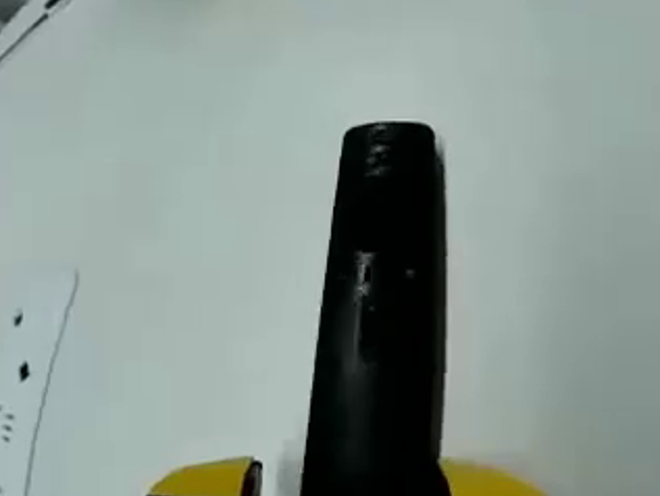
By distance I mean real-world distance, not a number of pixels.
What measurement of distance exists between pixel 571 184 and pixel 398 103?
0.09 m

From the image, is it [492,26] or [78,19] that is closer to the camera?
[492,26]

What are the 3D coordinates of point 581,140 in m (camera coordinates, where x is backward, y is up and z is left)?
(-0.165, 0.046, -0.109)

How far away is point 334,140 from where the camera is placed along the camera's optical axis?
20.2 centimetres

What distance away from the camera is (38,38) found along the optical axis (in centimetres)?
44.2

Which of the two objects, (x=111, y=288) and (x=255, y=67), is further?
(x=255, y=67)

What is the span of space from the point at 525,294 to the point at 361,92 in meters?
0.13

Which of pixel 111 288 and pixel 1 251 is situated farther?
pixel 1 251

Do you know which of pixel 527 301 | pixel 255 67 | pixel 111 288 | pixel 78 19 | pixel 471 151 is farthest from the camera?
pixel 78 19

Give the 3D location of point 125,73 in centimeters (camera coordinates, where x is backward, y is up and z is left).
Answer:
(-29.5, 13.2, 15.9)

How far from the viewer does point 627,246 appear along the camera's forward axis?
0.14 m

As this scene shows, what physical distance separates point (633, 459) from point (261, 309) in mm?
150

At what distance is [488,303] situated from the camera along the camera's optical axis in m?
0.15

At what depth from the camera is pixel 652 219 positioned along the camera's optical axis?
141 millimetres

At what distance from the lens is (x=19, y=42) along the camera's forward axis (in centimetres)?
47.4

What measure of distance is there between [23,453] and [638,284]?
0.29m

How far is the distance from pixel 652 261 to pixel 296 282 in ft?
0.46

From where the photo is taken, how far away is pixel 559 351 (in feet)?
0.44

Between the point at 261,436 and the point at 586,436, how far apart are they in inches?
4.47

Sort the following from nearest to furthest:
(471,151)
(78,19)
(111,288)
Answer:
1. (471,151)
2. (111,288)
3. (78,19)

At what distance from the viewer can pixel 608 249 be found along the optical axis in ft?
0.47

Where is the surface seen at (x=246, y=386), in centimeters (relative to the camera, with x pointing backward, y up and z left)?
(-16.0, -5.3, 3.2)

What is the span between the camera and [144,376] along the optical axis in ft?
0.57
